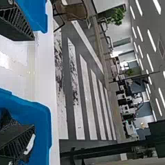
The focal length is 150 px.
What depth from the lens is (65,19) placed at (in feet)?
7.458

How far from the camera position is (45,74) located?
67.1 cm

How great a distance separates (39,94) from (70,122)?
2061 millimetres

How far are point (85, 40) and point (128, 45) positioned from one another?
3237 millimetres

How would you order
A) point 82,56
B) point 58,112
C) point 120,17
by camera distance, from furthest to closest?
point 120,17 > point 82,56 > point 58,112

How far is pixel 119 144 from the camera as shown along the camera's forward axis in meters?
1.491

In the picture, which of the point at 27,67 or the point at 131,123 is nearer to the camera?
the point at 27,67

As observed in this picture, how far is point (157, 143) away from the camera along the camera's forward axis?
4.570 ft

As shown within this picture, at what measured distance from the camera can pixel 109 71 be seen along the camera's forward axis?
24.833 ft

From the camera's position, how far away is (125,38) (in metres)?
7.606

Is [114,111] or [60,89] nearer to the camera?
[60,89]

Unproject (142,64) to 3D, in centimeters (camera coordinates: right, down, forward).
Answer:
(311.2, -95.4, 765.7)

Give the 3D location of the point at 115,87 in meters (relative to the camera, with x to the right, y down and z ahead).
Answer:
(1.683, 0.264, 7.613)

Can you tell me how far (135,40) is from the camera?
24.651 ft

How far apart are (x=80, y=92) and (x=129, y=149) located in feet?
5.392

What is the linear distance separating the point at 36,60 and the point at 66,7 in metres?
2.025

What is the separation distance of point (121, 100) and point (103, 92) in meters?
2.606

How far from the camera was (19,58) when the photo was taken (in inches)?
20.69

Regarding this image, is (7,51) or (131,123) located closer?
(7,51)

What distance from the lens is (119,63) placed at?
779.8cm

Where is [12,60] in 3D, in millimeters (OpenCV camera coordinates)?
(-227, -73, 496)

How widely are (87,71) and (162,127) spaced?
3191mm

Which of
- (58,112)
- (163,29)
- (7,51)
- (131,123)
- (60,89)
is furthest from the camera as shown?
(131,123)
